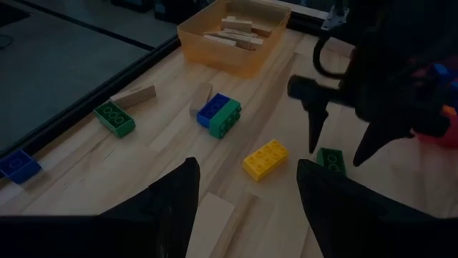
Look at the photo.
Would turning the camera right swing it away from or toward the green brick near (x=115, y=118)?
=> away from
If the photo is trimmed a little at a time from the bottom, which of the yellow brick near (x=269, y=156) or the tan wooden block near (x=129, y=97) gets cut off first?
=> the yellow brick
From the camera's view, which of right or left makes the statement 'the tan wooden block near (x=129, y=97) lies to the ___ of the yellow brick near (x=269, y=156)' true?
=> left
Which way, left or right in the camera view, would the green brick near (x=115, y=118) need to slide to close the horizontal gap with the yellow brick near (x=269, y=156)?
=> right
On which side of the tan wooden block near (x=129, y=97), right or left as the camera sees it, should a brace go so it doesn't tip when the gripper pulls it sideways?
=> right
